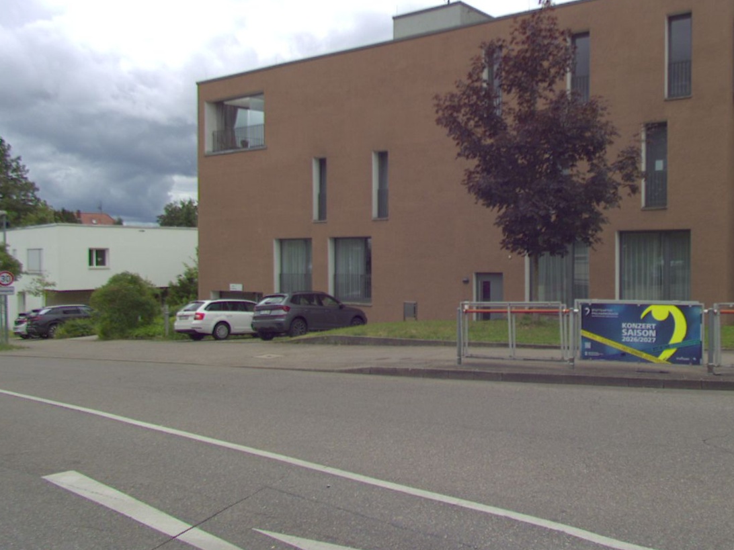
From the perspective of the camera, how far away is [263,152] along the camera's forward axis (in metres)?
29.7

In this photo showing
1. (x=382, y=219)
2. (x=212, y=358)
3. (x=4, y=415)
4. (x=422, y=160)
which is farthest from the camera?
(x=382, y=219)

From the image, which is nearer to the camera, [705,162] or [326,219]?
[705,162]

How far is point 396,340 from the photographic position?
53.5 ft

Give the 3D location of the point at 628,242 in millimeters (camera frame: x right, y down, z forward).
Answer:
(8314, -989, 20577)

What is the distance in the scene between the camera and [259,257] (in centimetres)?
3000

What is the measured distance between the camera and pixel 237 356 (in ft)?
57.7

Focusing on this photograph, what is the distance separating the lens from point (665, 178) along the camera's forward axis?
19616mm

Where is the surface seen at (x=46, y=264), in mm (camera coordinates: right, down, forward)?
(-23564, -741, 52307)

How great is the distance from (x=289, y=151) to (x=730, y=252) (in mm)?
17698

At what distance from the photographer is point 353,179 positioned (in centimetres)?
2666

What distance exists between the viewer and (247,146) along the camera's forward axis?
31397 mm

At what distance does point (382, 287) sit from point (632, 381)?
16.7m

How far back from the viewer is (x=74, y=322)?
36039 millimetres

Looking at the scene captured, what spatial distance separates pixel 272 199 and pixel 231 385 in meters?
18.4

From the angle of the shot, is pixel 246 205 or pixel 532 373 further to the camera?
pixel 246 205

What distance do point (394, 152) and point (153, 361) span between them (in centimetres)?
1172

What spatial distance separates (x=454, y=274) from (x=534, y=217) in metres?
8.78

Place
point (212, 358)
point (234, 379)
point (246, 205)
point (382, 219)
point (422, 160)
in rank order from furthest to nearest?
point (246, 205) → point (382, 219) → point (422, 160) → point (212, 358) → point (234, 379)

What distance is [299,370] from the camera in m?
13.9

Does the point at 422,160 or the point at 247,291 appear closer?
the point at 422,160

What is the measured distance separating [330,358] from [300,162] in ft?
47.9

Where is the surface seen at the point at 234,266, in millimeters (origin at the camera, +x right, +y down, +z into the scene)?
(-5934, -394, 31044)
